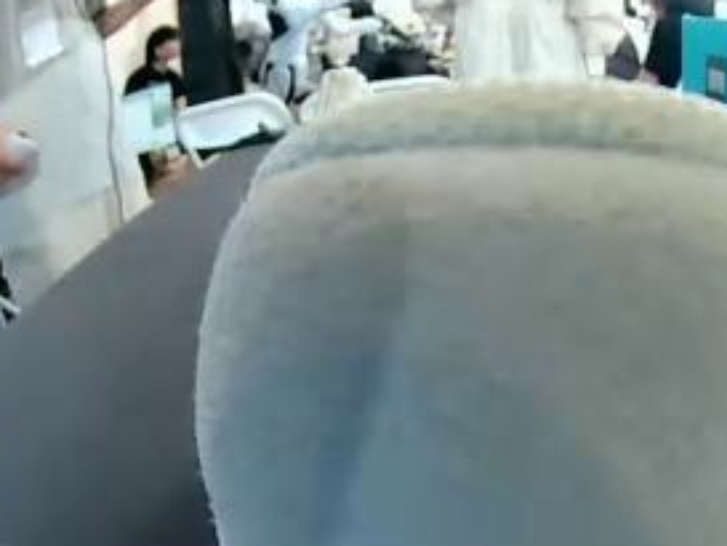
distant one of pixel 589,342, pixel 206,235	pixel 206,235
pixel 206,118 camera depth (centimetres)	176.5
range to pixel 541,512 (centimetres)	3.8
